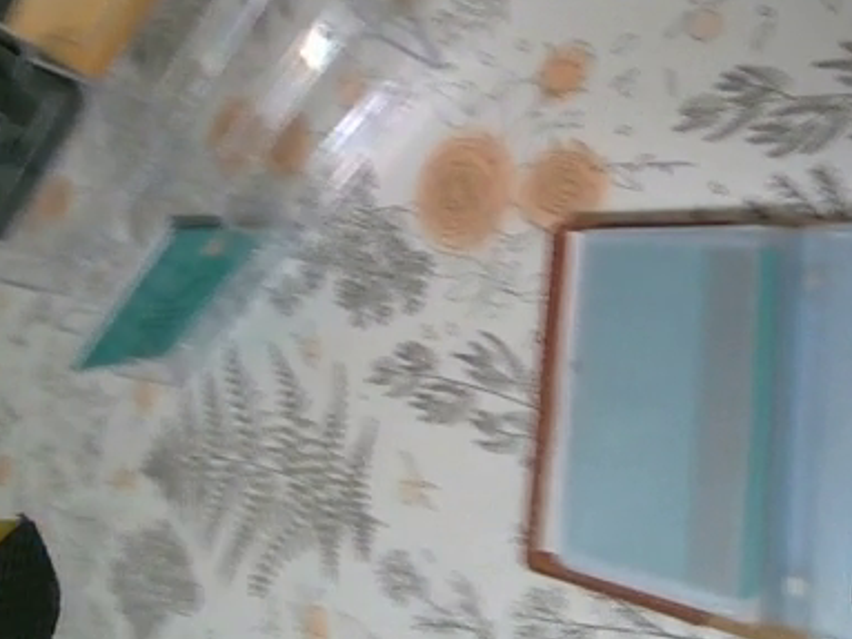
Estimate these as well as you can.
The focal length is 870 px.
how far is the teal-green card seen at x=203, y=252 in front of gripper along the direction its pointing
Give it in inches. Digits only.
9.6

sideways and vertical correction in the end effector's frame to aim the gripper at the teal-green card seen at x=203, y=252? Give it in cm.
9.8 to the left / 8.6 down

